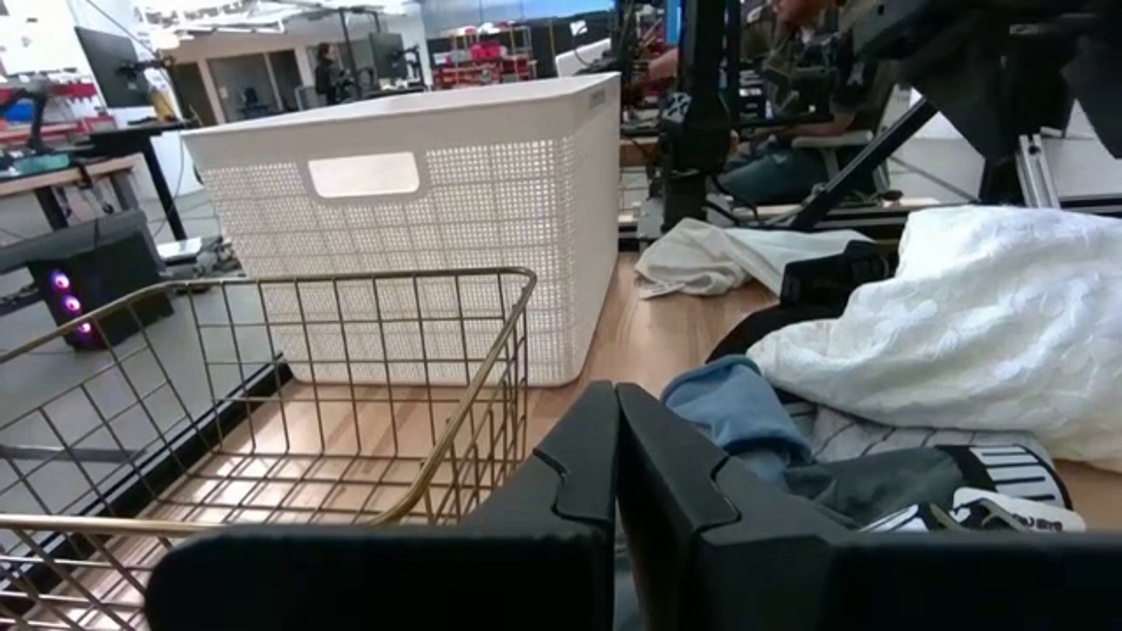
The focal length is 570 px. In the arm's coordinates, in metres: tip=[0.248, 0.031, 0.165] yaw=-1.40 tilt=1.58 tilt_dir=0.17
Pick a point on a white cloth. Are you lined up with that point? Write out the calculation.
White cloth: at (972, 344)
Going straight down, the gripper lands: below the image
Error right in the image ≈ 0.219 m
Error up in the image ≈ 0.209 m
Image right, in the arm's axes = (cos(yaw), sin(yaw)) = (cos(-1.40), sin(-1.40)) = (0.170, -0.985)
Image up, in the arm's axes = (-sin(yaw), cos(yaw)) = (0.985, 0.170)
Move = error right · image right + error up · image up = 0.219 · (0.170, -0.985) + 0.209 · (0.985, 0.170) = (0.243, -0.180) m
New position = tip + move = (0.248, 0.031) + (0.243, -0.180) = (0.491, -0.149) m
Length of the move = √(0.243² + (-0.180)²) = 0.302 m
Lined up (within 0.02 m)? 0.302 ≥ 0.02, so no
